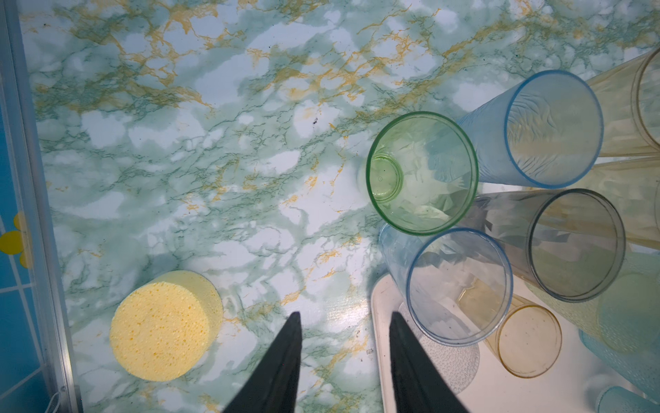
Prompt: Where along the depth axis is the yellow sponge, counting from the camera? Reply in plain English.
Response: About 25.2 centimeters.

Prompt: how far left or right do the fingers have to go to be in line with the yellow sponge
Reply in plain English.
Response: 19.1 centimeters to the left to line up with the yellow sponge.

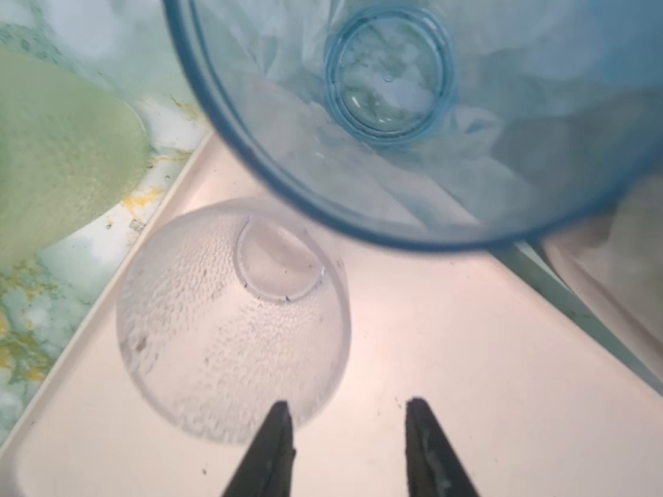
Prompt: Where along the depth axis is the tray at (x=605, y=481), counting from the camera? Reply in plain English.
Response: About 21.3 centimeters.

Prompt: how far left or right do the fingers have to go to be in line with the tray at (x=605, y=481)
Reply in plain English.
Response: 13.7 centimeters to the right to line up with the tray at (x=605, y=481).

